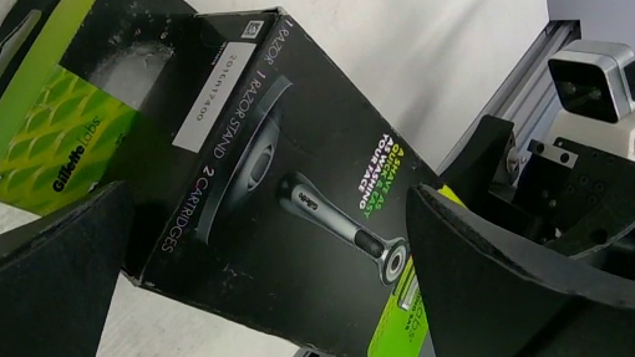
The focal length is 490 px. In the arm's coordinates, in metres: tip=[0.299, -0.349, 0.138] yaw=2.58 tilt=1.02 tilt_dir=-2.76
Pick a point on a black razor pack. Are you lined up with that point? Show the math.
Black razor pack: pixel (303, 187)
Going straight down, the gripper lands at: (248, 186)
Offset right in the picture ≈ 0.024 m
Offset up in the picture ≈ -0.004 m
Picture right, in the arm's axes = (cos(yaw), sin(yaw)) = (cos(2.58), sin(2.58)) = (-0.846, 0.533)
Picture up, in the arm's axes = (-sin(yaw), cos(yaw)) = (-0.533, -0.846)
Move = offset right × picture right + offset up × picture up = 0.024 × (-0.846, 0.533) + (-0.004) × (-0.533, -0.846) = (-0.018, 0.016) m
Target = tip + move = (0.299, -0.349) + (-0.018, 0.016) = (0.281, -0.333) m
Distance to move = √((-0.018)² + 0.016²) = 0.024 m
Lined up (within 0.02 m)? 0.024 ≥ 0.02, so no
